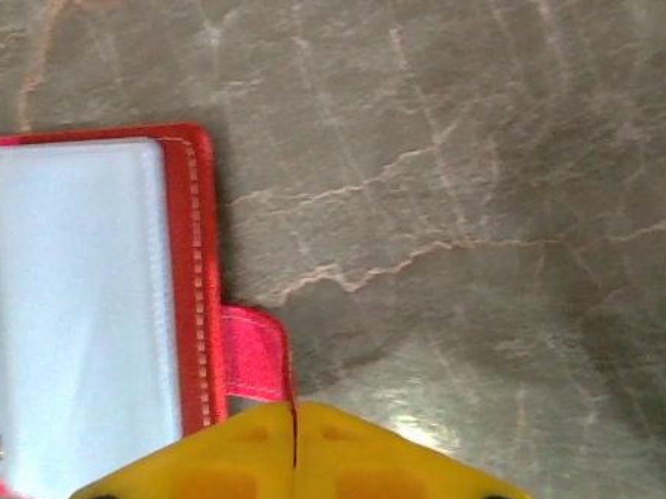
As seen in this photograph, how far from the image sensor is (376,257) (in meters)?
0.123

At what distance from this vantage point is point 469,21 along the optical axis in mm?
108

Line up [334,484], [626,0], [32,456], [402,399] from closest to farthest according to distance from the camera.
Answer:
[334,484] < [626,0] < [402,399] < [32,456]

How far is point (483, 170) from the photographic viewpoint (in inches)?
4.42

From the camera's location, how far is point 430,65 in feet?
0.368

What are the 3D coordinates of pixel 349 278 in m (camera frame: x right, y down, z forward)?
(0.003, 0.006, 0.125)

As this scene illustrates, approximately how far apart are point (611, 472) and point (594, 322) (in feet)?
0.094

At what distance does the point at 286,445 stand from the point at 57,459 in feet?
0.320

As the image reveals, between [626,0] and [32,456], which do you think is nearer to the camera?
[626,0]

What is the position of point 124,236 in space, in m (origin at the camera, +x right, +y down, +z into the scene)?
(-0.047, -0.003, 0.129)

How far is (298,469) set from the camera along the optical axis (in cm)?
7.1

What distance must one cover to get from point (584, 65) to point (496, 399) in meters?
0.065

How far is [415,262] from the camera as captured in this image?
0.120 m

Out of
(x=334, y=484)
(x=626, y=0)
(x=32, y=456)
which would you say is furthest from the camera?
(x=32, y=456)

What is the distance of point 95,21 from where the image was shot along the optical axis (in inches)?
5.35

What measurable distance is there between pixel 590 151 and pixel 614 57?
1.6 centimetres

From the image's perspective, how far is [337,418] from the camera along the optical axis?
86 millimetres

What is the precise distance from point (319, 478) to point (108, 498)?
0.93 inches

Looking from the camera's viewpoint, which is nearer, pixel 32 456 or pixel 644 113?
pixel 644 113

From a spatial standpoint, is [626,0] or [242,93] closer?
[626,0]

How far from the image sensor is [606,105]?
0.103 m

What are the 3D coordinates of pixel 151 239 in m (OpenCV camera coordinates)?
(-0.040, -0.002, 0.127)

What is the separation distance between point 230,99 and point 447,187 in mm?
51
